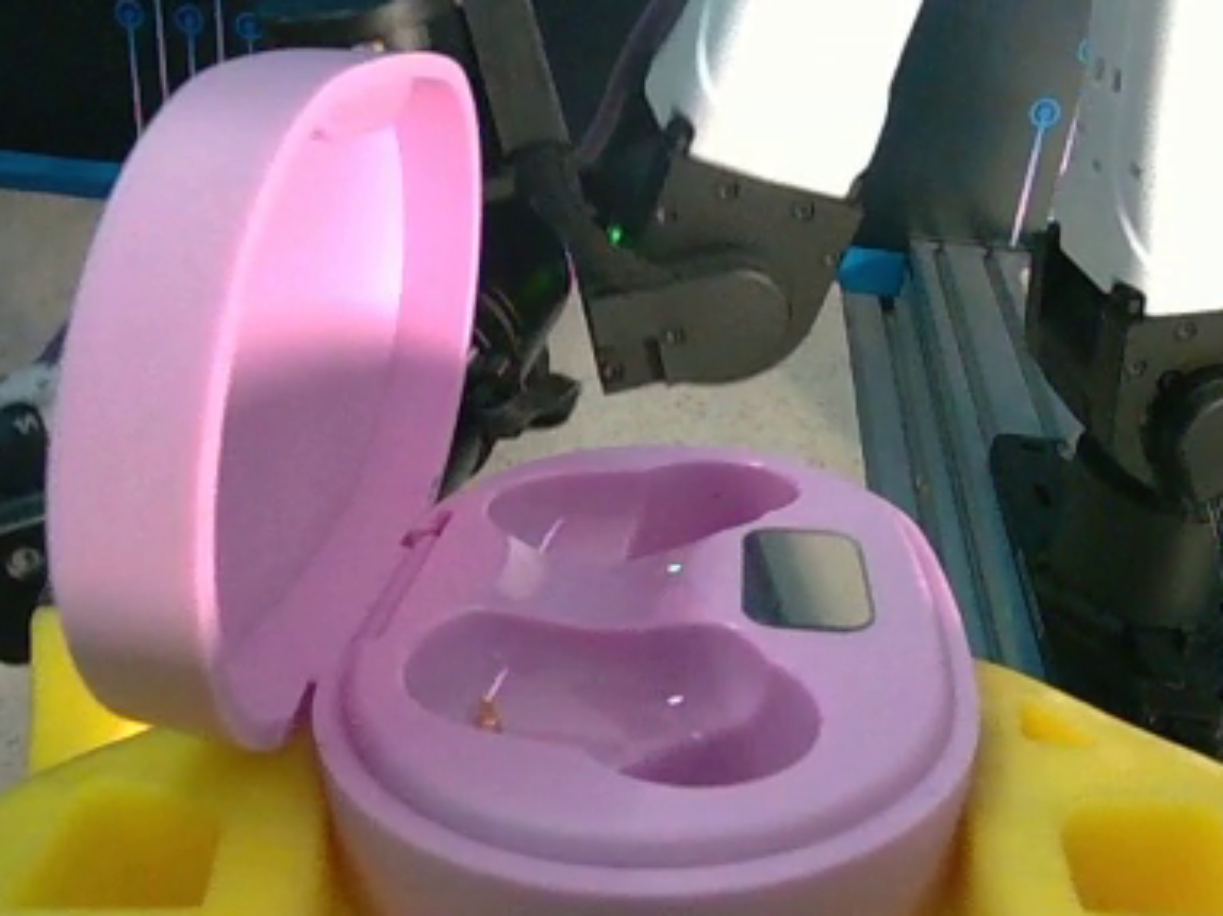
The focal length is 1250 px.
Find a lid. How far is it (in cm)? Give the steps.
Pixel: (266, 343)
Edge pixels: (190, 728), (325, 55)
Size in pixels = sqrt((325 - 190)^2 + (728 - 55)^2) = 686 px
Physical size: about 3.7 cm
Distance from the camera = focal length * physical size / size in pixels = 1250 * 3.7 / 686 = 6.7 cm
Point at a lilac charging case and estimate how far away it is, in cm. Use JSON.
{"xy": [637, 700], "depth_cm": 7.0}
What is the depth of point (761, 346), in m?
0.34
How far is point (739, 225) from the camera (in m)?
0.33
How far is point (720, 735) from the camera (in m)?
0.07
